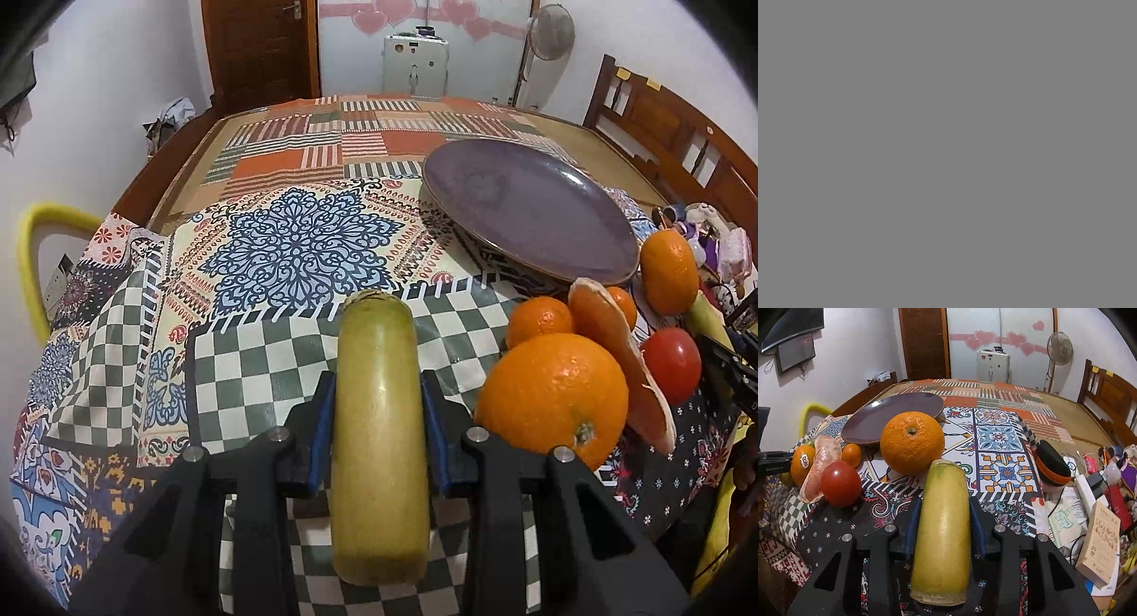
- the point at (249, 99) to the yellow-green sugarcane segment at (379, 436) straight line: 279.8 cm.
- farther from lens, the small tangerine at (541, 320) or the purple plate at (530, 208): The purple plate.
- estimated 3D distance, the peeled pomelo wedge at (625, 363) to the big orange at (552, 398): 6.3 cm.
